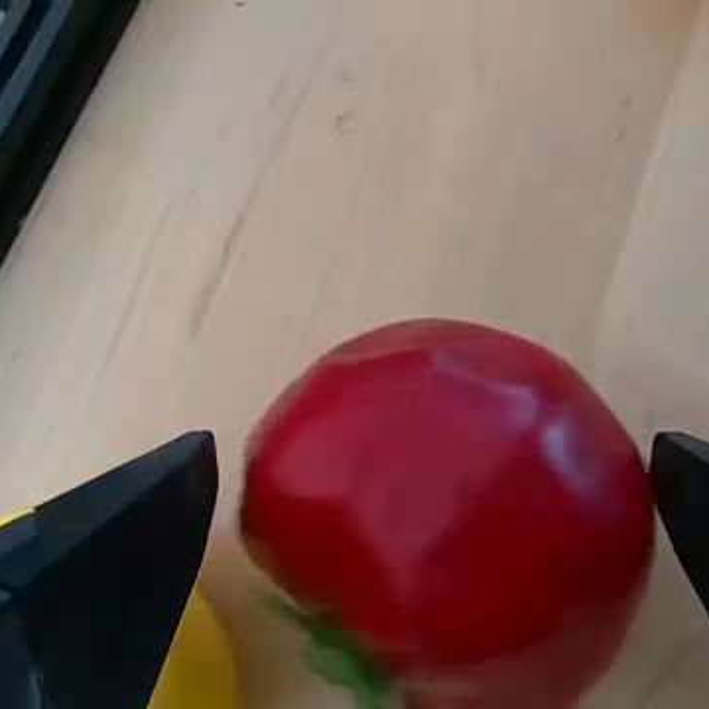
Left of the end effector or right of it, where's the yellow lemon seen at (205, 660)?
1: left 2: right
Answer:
1
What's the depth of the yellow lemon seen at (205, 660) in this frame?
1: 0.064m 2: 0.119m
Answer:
2
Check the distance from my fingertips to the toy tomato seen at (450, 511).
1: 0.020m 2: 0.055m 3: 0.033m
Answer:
1
